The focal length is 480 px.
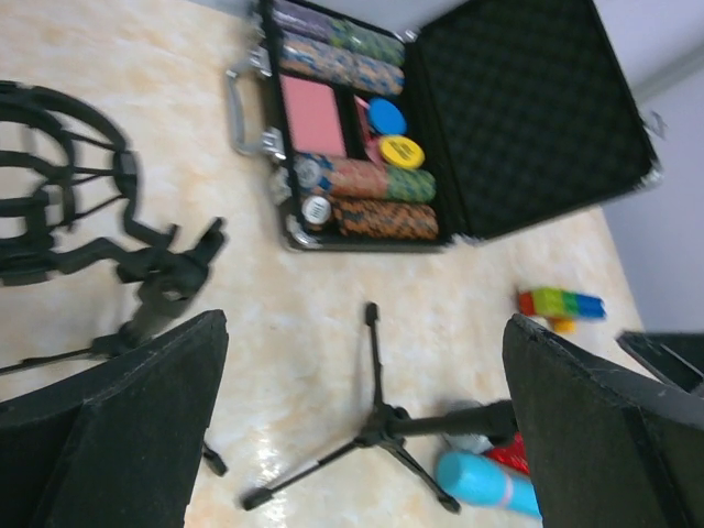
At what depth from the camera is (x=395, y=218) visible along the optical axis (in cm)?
49.2

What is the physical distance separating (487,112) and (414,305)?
247mm

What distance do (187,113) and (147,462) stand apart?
40.9 centimetres

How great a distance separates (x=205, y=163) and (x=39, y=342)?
203mm

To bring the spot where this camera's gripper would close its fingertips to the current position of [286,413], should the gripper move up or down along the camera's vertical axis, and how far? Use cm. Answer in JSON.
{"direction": "down", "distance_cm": 10.6}

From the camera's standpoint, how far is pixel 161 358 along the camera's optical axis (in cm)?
10.5

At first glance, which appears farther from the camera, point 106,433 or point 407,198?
point 407,198

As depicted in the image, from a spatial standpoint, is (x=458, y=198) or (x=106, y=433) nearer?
(x=106, y=433)

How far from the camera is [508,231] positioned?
52.4 cm

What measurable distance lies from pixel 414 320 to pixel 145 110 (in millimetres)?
333

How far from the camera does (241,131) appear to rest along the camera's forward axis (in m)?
0.466

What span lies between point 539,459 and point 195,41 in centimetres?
50.1

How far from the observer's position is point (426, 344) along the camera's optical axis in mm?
512

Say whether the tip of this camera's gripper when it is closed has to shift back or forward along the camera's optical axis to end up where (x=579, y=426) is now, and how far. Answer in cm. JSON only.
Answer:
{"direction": "back", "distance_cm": 5.5}

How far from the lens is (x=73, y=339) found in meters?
0.335

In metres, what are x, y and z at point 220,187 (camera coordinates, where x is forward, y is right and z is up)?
(0.440, -0.121, 0.070)

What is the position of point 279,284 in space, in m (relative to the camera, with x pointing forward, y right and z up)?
(0.440, -0.066, -0.019)

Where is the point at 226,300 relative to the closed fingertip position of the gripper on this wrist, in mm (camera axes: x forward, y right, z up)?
(257, -109, -12)

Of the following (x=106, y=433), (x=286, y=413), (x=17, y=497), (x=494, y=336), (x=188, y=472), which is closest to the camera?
(x=17, y=497)

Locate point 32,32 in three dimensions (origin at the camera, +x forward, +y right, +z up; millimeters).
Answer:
(393, -264, 192)

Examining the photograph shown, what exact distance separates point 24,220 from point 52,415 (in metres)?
0.137

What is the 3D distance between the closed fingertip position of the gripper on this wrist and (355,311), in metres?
0.328

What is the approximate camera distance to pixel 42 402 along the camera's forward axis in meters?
0.081

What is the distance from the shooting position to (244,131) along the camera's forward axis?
1.551 ft

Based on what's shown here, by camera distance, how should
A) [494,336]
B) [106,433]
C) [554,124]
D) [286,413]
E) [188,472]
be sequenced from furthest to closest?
[494,336] → [554,124] → [286,413] → [188,472] → [106,433]

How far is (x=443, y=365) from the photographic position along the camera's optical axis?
1.694 ft

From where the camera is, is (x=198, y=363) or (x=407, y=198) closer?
(x=198, y=363)
